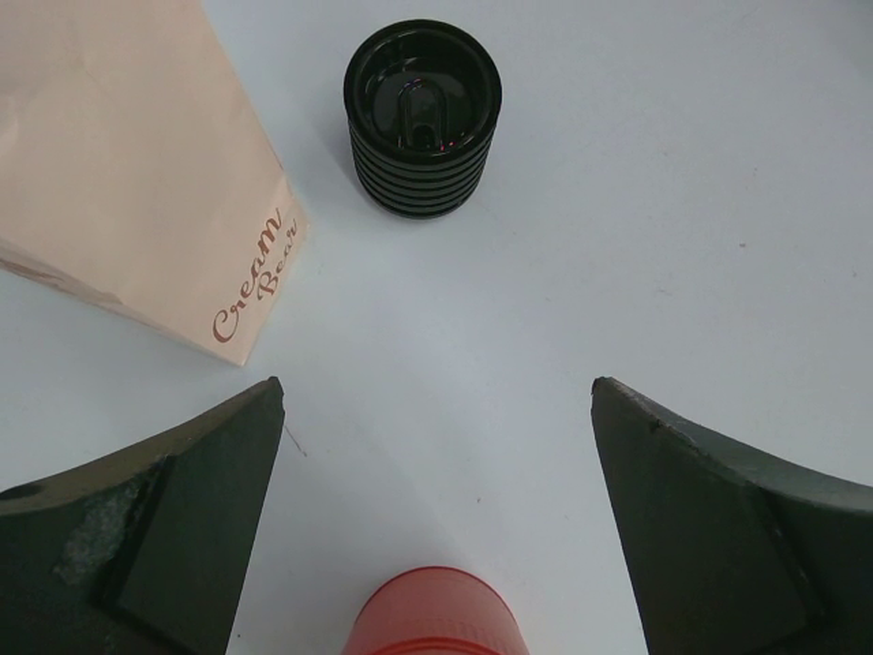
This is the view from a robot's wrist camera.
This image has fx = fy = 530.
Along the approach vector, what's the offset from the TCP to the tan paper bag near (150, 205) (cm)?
9.1 cm.
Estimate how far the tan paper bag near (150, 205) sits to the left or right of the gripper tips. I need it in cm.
Left: 11.3 cm.
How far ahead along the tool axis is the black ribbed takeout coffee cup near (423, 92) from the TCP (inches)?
9.2 in.
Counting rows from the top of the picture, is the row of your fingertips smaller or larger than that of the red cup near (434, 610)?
Smaller.
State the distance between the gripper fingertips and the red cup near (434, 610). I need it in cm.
13.3 cm.
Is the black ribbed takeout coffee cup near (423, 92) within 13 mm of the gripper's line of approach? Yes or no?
No.
